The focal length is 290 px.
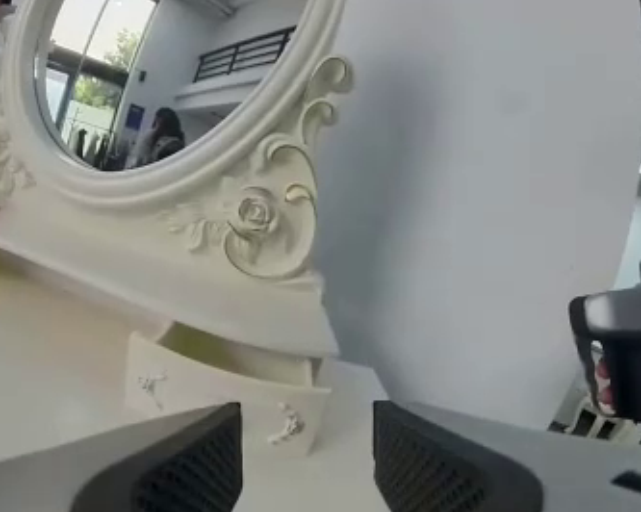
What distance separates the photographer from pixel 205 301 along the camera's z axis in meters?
0.287

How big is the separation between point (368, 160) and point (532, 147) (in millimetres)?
344

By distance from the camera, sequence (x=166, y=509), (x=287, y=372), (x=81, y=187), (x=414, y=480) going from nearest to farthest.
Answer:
(x=166, y=509) < (x=414, y=480) < (x=287, y=372) < (x=81, y=187)

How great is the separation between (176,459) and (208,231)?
1.078 ft

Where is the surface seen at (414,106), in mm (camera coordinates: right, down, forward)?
(212, -333, 599)

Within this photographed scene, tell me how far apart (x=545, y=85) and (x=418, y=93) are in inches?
10.39

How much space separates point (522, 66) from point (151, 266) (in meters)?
0.732

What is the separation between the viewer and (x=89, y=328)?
0.292 meters

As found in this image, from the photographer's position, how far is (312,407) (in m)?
0.220

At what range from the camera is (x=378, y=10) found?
0.680 m

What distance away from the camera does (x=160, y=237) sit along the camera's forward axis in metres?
0.358

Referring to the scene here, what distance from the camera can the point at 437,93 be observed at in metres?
0.566

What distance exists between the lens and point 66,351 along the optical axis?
0.238 m

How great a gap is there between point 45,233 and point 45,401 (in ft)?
0.784

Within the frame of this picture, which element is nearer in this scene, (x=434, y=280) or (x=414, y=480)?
(x=414, y=480)

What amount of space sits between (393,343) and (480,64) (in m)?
0.611

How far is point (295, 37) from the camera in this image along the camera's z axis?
0.326 meters

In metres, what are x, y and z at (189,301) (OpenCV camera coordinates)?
(-0.132, 0.046, 0.274)

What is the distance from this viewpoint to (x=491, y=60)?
19.46 inches

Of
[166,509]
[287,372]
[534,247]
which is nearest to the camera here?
[166,509]

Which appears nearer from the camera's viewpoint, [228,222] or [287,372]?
[287,372]

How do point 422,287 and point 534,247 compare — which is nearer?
point 534,247

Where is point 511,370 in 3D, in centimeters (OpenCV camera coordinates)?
(32.9, 19.3, 43.2)
